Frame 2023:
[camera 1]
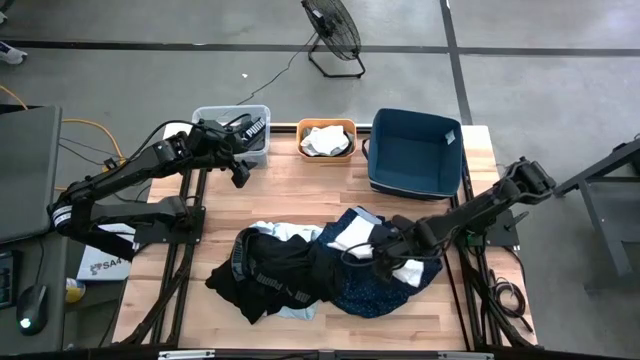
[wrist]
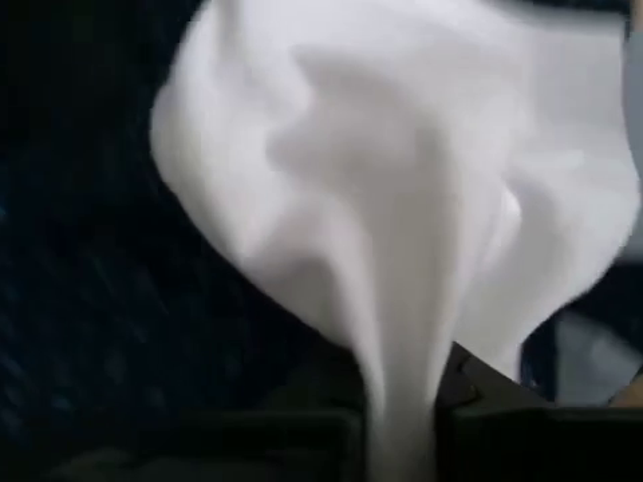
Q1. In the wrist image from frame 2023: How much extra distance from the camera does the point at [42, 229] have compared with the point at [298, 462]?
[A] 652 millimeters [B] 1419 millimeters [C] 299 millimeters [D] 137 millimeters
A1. D

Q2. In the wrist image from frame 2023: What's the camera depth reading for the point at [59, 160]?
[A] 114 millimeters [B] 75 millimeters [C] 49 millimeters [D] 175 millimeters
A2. D

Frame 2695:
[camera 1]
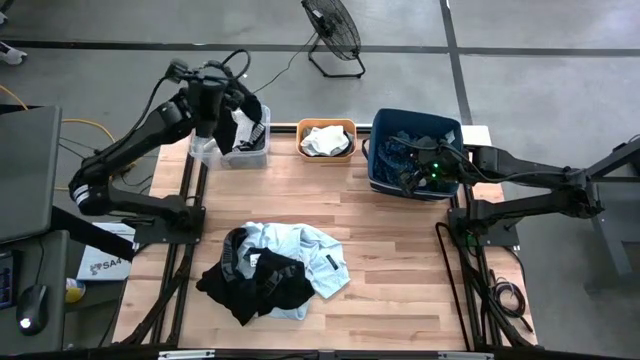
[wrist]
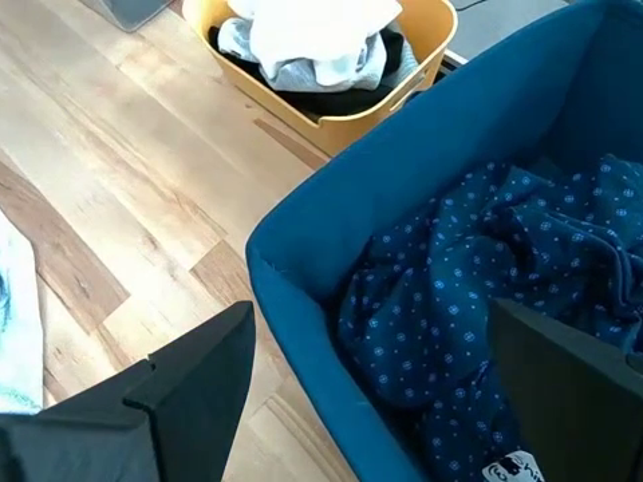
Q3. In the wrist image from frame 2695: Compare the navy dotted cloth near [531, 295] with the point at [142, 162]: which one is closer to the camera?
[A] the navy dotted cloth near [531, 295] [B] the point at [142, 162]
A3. A

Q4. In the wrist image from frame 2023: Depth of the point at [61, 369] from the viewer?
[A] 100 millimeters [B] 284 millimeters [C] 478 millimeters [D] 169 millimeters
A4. D

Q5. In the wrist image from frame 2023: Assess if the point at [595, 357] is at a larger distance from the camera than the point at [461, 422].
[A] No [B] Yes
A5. B

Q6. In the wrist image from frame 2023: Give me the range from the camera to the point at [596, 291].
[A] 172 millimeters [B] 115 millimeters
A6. A

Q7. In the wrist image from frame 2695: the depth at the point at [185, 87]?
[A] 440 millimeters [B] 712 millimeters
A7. A

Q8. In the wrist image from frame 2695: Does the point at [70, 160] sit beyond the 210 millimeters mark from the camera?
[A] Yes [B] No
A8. A

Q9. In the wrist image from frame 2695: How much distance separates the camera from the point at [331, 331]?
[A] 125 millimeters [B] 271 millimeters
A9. B

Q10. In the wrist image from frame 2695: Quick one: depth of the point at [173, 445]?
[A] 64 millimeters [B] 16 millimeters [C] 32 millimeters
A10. A

